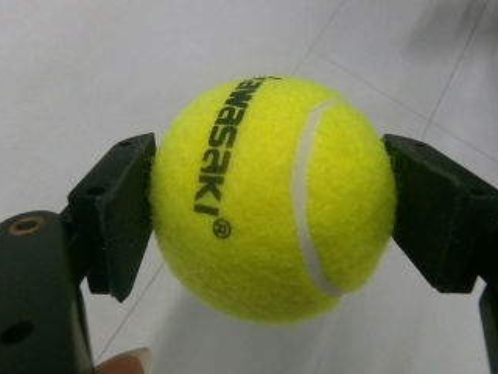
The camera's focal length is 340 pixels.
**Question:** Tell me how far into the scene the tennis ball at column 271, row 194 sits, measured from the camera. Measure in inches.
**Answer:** Approx. 3.0 inches

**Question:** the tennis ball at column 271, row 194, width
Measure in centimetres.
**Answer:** Approx. 6.6 centimetres

